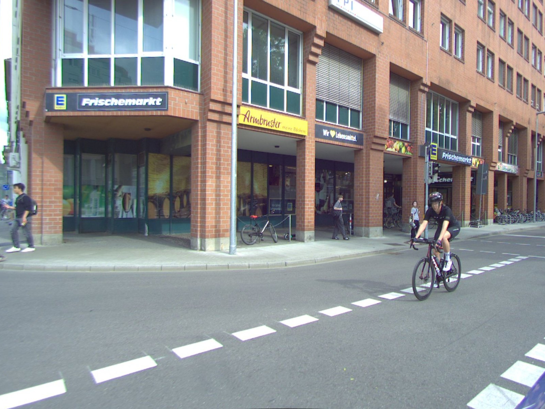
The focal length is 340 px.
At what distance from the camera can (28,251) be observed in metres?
9.44

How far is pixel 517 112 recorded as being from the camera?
2441 centimetres

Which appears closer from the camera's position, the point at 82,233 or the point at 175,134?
the point at 175,134

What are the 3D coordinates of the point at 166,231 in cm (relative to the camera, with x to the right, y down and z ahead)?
(-405, 98, 1317)

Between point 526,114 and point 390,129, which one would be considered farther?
point 526,114

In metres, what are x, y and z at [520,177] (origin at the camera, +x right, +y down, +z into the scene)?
(20.37, -2.14, 26.87)

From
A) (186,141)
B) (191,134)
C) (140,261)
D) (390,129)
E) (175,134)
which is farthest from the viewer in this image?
(390,129)

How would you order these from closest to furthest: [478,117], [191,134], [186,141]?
[191,134] < [186,141] < [478,117]

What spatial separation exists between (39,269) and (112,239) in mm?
3934

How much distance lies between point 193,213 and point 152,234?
143 inches

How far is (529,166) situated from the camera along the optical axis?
26.5m

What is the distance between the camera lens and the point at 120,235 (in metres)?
12.7

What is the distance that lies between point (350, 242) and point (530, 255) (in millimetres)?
5470

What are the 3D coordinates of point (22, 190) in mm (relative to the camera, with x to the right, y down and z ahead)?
(-6671, -356, 9342)

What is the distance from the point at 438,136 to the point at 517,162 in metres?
12.5

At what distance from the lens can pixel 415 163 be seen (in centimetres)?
1662

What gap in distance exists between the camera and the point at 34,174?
1036 centimetres

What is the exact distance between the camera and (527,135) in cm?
2655

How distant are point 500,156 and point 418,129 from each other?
1016 cm

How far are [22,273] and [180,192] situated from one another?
6.65 metres

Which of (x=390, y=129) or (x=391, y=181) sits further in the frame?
(x=391, y=181)

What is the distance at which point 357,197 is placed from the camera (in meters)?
14.5

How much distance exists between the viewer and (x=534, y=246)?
1207cm
